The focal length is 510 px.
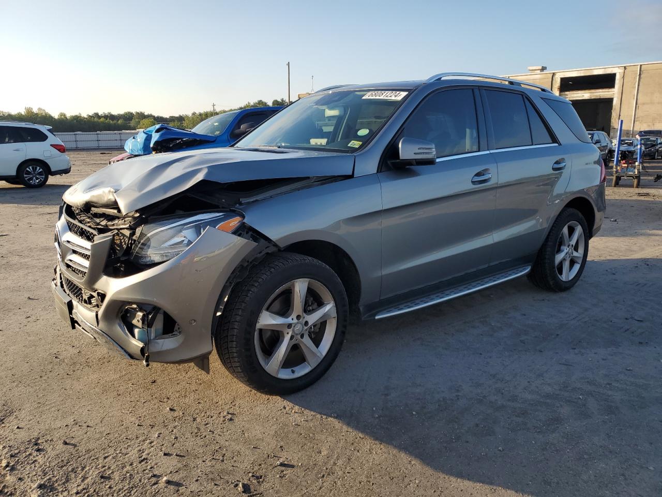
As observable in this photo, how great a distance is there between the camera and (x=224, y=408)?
3023 millimetres

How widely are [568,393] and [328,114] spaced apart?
2647 mm

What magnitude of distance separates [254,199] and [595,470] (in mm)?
2230

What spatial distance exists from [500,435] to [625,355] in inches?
61.8

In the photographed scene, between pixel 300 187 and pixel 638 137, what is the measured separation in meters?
16.2

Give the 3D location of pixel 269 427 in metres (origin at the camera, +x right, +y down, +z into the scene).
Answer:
(-0.34, 0.99, 2.84)

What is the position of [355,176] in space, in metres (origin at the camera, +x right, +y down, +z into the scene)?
(0.16, -0.47, 3.33)

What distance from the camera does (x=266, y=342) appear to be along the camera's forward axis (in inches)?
123

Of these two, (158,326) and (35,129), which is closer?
(158,326)

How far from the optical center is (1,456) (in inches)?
101

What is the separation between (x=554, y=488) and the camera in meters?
2.34

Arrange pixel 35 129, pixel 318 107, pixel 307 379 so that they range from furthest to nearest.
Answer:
1. pixel 35 129
2. pixel 318 107
3. pixel 307 379

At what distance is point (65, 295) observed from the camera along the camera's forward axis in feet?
10.5

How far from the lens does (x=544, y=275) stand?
4953 millimetres

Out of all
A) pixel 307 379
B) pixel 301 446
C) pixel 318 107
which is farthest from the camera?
pixel 318 107

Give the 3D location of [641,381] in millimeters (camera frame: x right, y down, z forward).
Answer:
(2031, 868, 3348)

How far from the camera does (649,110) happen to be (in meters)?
41.3

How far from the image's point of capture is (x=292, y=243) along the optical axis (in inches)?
119

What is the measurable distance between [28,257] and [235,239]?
197 inches

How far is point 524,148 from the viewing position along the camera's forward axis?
4.55 metres

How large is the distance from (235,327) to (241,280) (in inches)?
10.5

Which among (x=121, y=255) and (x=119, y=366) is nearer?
(x=121, y=255)

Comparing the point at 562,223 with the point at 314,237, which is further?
the point at 562,223
